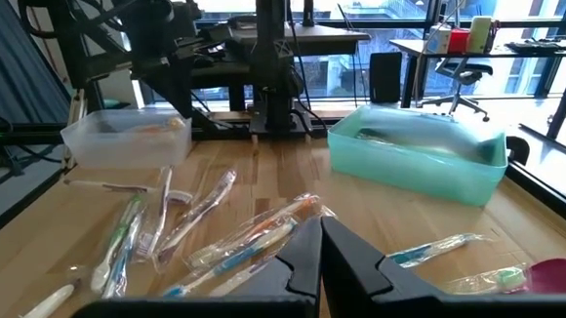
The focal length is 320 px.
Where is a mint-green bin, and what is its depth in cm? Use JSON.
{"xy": [415, 162], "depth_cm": 44.9}
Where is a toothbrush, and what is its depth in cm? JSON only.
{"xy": [102, 270], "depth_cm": 31.4}
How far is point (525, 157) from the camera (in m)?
0.56
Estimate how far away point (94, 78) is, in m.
0.34
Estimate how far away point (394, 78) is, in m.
3.04
